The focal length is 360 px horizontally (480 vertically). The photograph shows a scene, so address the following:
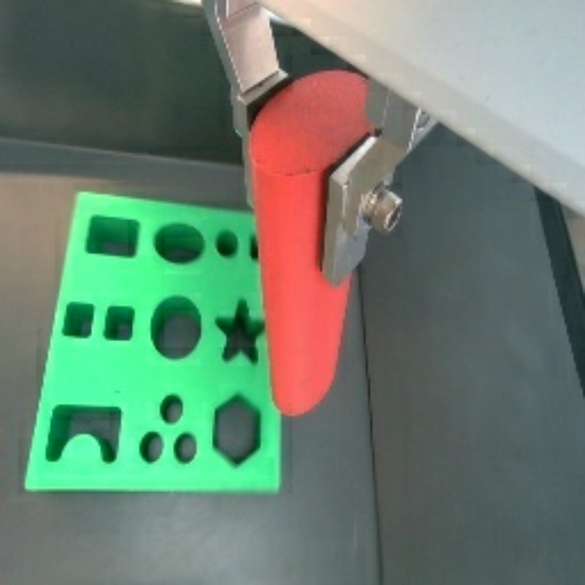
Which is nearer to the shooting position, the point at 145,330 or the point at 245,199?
the point at 145,330

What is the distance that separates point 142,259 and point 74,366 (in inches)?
4.09

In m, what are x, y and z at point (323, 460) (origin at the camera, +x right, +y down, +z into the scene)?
(0.044, 0.147, 0.414)

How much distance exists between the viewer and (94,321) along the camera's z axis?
0.36 metres

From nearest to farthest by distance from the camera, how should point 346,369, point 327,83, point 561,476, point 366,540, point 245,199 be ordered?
point 327,83 → point 561,476 → point 366,540 → point 346,369 → point 245,199

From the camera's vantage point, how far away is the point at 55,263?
41.2 centimetres

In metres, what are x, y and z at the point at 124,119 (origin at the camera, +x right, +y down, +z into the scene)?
(-0.200, -0.160, 0.439)

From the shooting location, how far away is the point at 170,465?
1.102ft

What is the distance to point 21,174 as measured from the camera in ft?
1.41

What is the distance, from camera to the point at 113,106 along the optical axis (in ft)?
1.40

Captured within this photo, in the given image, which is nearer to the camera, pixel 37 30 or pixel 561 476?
pixel 561 476

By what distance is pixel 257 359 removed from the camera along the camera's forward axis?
15.26 inches

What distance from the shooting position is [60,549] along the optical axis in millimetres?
343

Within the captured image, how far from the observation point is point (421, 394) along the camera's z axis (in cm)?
40.1

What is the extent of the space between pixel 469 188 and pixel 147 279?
0.37 metres

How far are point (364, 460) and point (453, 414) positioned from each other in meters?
0.11

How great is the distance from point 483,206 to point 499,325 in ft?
0.34

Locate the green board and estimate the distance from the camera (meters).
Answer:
(138, 343), 0.360 meters

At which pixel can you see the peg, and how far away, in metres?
[298,309], 0.165 metres
